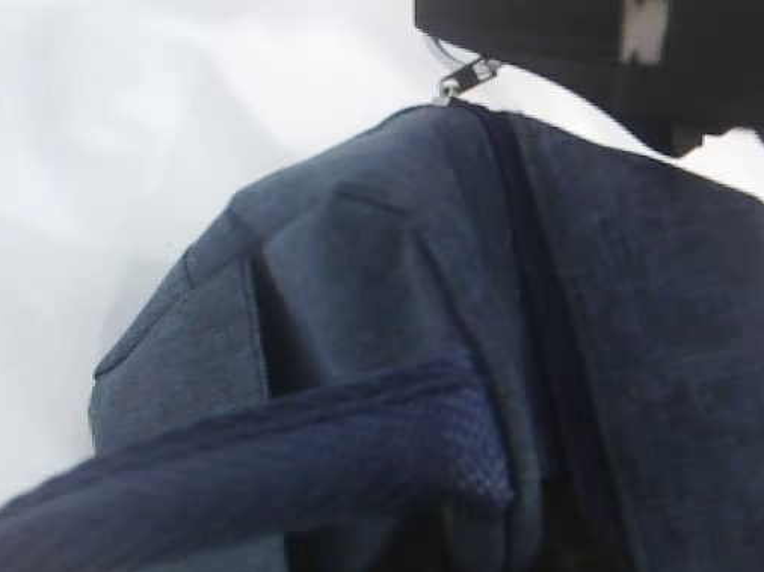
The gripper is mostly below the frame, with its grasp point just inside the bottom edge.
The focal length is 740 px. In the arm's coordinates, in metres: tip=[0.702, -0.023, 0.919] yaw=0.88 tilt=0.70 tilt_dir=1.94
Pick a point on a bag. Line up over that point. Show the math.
Bag: at (674, 378)
Spot straight below the gripper: (322, 531)
Offset right in the picture ~ 0.015 m
Offset up in the picture ~ 0.026 m
Picture right, in the arm's axes = (cos(yaw), sin(yaw)) = (cos(0.88), sin(0.88)) = (0.637, 0.771)
Picture up, in the arm's axes = (-sin(yaw), cos(yaw)) = (-0.771, 0.637)
Move = offset right * picture right + offset up * picture up = 0.015 * (0.637, 0.771) + 0.026 * (-0.771, 0.637) = (-0.010, 0.028) m
New position = tip + move = (0.702, -0.023) + (-0.010, 0.028) = (0.692, 0.005) m
Distance to move = sqrt((-0.010)**2 + 0.028**2) = 0.030 m
Lined up before moving (within 0.02 m)? 0.030 >= 0.02, so no
